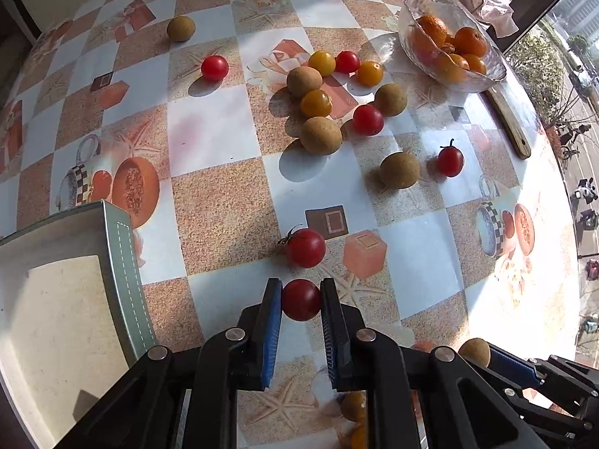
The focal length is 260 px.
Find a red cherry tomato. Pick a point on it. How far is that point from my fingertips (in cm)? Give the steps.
Where the fingertips would meet: at (300, 286), depth ≈ 13.1 cm
Red cherry tomato: at (300, 296), depth ≈ 11.4 cm
Forward = object depth - fingertip depth = 11.4 - 13.1 = -1.7 cm
Right of the fingertips ≈ 0.0 cm
Down from the fingertips ≈ 0.0 cm
Straight-line distance = √(forward² + right² + down²) = √((-1.7)² + 0.0² + 0.0²) = 1.7 cm
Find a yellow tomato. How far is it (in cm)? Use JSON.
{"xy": [323, 61], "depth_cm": 16.7}
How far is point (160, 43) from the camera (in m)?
0.18
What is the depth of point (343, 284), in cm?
15.7
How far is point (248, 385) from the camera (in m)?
0.07
